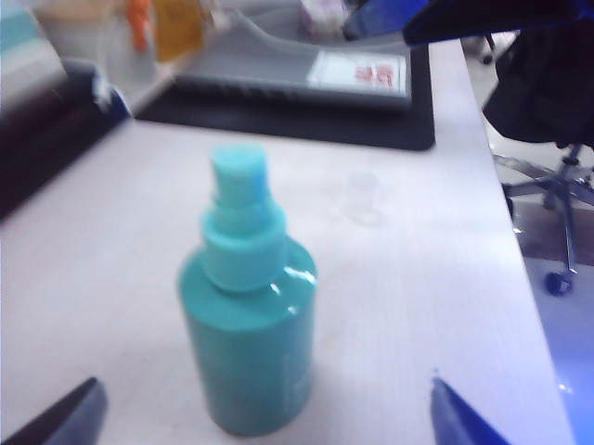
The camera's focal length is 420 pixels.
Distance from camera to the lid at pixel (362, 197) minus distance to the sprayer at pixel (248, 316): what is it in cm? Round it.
17
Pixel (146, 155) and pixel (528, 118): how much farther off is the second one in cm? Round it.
69
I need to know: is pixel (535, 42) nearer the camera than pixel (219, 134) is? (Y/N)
N
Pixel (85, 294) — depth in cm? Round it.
22
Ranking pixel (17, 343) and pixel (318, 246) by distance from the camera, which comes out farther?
pixel (318, 246)
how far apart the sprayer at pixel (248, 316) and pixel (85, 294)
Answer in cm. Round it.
13
